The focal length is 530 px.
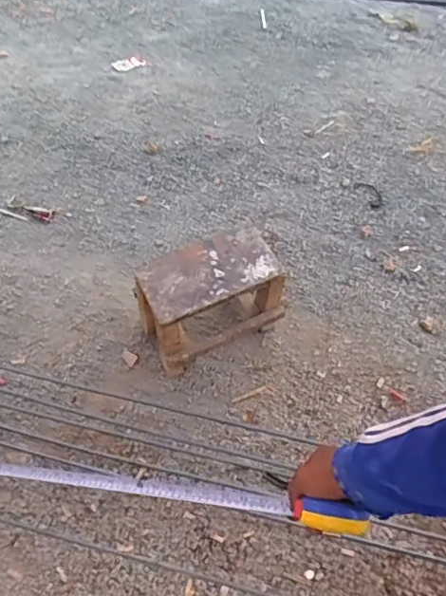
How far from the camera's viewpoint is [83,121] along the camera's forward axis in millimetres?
1992

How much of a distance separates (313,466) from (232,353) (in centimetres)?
87.0

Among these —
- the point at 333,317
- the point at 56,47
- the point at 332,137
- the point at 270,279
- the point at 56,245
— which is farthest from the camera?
the point at 56,47

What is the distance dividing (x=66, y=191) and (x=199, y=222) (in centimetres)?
48.5

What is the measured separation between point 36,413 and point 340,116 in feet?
4.76

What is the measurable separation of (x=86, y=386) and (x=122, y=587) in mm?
477

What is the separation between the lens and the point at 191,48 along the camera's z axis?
7.140 ft

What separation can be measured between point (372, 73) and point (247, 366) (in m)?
1.37

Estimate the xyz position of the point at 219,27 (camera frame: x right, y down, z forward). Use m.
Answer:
(-0.014, -1.141, 2.242)

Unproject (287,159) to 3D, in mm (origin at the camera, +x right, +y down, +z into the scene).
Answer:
(219, -473, 1832)

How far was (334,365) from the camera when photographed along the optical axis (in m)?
1.39

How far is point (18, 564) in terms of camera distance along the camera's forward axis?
3.791 feet

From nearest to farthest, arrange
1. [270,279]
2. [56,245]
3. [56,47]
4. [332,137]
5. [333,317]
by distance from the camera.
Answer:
[270,279] < [333,317] < [56,245] < [332,137] < [56,47]

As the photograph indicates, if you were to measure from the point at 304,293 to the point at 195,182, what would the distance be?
56.7cm

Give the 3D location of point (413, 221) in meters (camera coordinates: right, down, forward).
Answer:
(0.586, -0.236, 1.657)

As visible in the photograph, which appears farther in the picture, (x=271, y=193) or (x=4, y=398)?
(x=271, y=193)

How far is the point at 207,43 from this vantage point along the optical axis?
2.19m

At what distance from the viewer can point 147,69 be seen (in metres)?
2.15

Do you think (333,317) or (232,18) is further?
(232,18)

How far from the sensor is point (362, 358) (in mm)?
1391

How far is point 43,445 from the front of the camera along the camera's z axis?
1258mm

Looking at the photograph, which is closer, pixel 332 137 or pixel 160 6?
pixel 332 137

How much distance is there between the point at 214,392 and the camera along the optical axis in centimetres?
135.3
